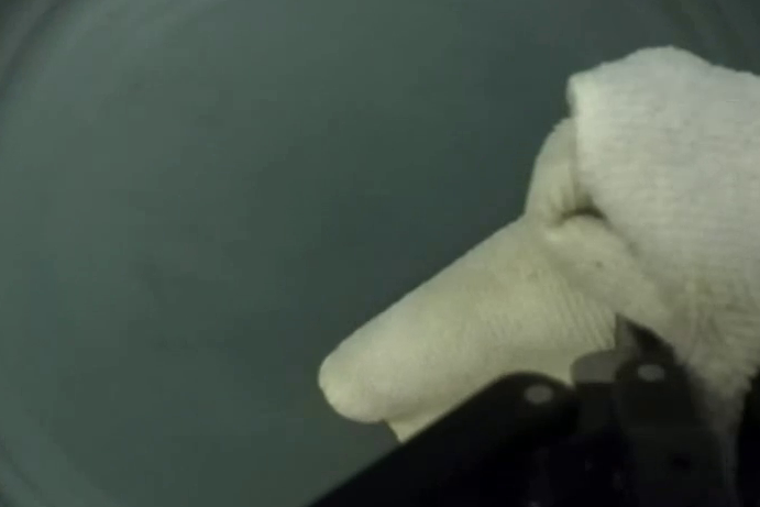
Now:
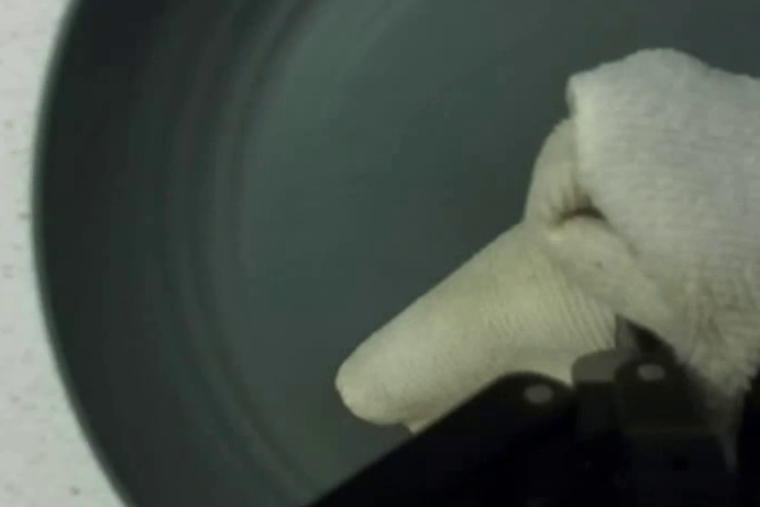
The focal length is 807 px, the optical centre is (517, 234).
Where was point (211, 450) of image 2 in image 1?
out of view
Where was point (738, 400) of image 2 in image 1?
on the gripper
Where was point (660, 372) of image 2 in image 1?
on the gripper
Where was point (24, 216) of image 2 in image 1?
out of view
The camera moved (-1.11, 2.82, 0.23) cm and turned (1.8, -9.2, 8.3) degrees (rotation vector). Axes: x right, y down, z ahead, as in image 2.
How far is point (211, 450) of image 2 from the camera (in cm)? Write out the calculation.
Same point in image 1: out of view, so can't triangulate
Depth by eye ≈ 22.3 cm
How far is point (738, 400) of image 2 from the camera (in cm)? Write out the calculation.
Same point in image 1: it moves with the camera, so can't triangulate
Depth by eye ≈ 13.2 cm
